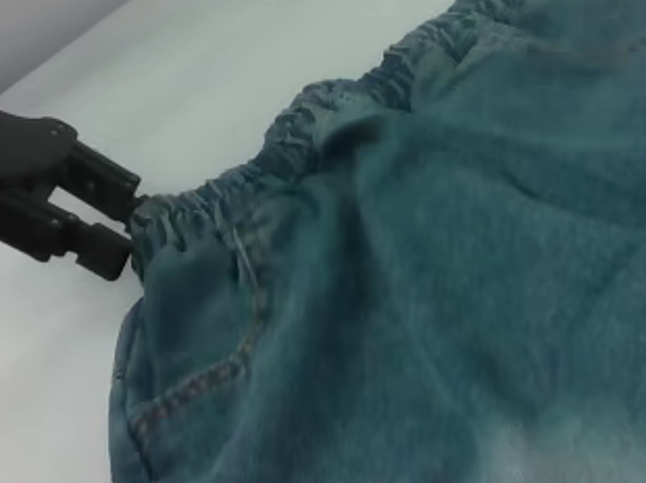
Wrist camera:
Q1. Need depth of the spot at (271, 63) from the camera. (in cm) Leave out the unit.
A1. 69.8

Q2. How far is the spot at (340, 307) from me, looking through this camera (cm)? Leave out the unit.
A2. 48.3

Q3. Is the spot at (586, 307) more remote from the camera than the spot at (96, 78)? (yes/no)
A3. no

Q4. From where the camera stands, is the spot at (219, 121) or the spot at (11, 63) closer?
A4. spot at (219, 121)

